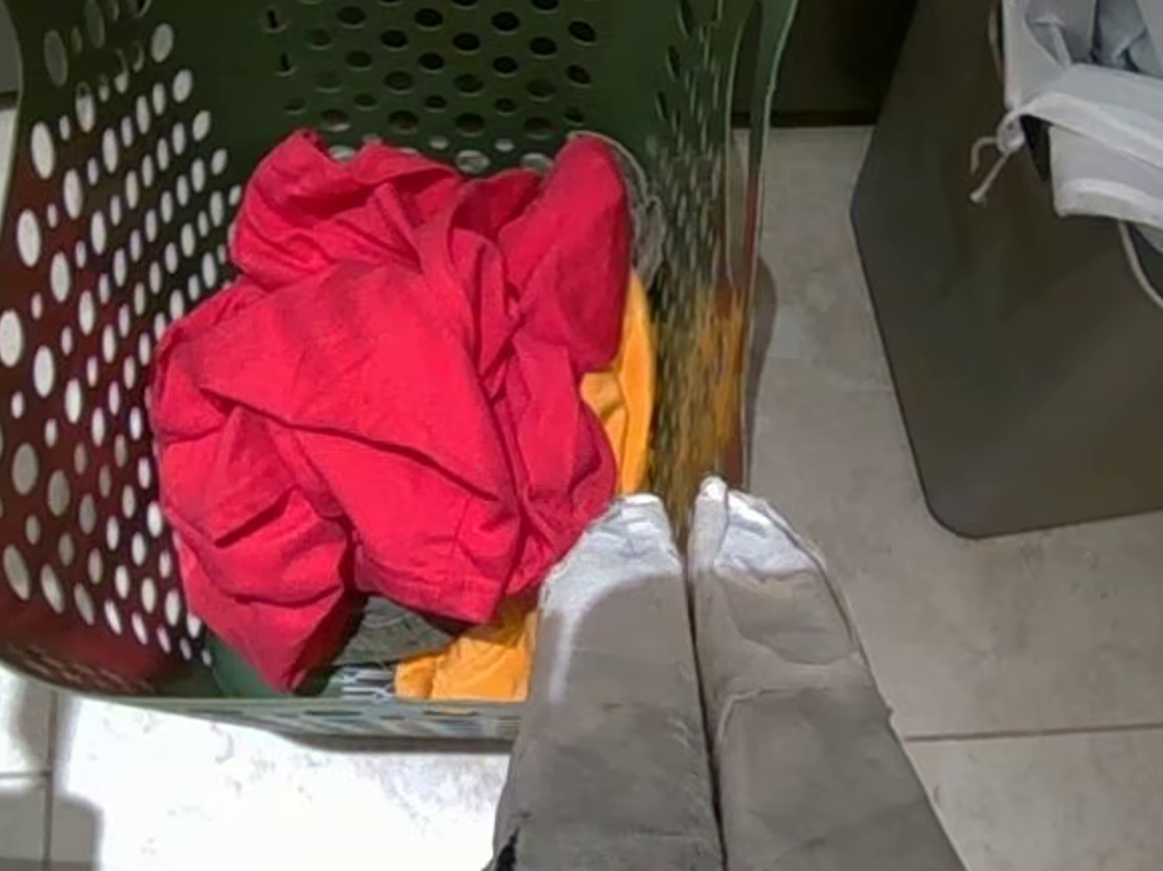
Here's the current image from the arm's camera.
Let me know whether the pink-red garment at x=385, y=457 exceeds 12 centimeters in width. yes
Please tell me the depth of the pink-red garment at x=385, y=457 as seen from the camera. 53.4 centimeters
Is the yellow-orange cloth at x=457, y=668 or is the grey bin at x=1127, y=383 the farther one from the camera? the yellow-orange cloth
